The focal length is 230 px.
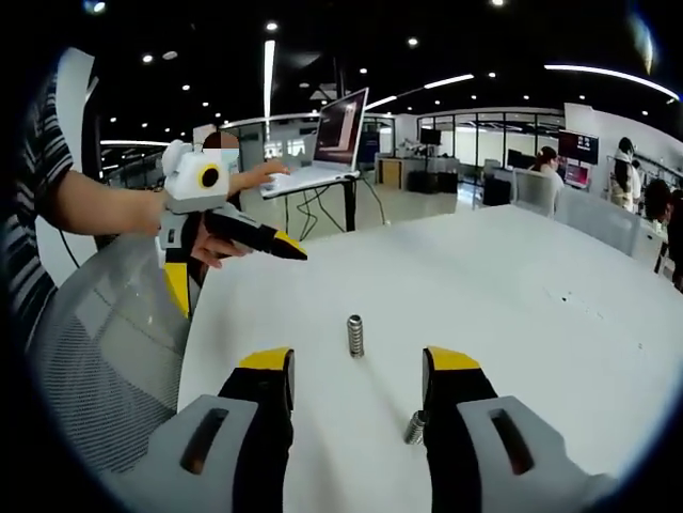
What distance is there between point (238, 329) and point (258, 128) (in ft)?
17.968

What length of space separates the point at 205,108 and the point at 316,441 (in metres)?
5.586

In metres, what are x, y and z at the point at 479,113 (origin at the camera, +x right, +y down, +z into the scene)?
(3.113, -3.338, 3.978)

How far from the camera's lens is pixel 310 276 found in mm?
411

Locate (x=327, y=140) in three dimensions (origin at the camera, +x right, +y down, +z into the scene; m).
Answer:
(-0.074, -0.385, 0.702)

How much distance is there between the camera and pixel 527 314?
256 millimetres

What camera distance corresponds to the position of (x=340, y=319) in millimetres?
302

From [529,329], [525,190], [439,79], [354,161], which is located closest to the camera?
[529,329]

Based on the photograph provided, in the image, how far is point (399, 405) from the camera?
0.177m

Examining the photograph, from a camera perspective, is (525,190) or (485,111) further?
(485,111)

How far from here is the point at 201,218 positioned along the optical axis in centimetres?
22.7

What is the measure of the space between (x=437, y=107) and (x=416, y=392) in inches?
243.78

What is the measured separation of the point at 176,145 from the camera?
7.10 inches

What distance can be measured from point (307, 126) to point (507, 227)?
5173 mm

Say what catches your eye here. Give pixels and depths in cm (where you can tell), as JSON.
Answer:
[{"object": "mesh chair", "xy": [97, 364]}, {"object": "sprung pin", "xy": [354, 335], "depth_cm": 22.8}]

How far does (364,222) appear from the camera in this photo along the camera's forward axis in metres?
2.943

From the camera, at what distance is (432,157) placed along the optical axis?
14.495ft

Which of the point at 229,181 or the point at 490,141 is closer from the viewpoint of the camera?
the point at 229,181
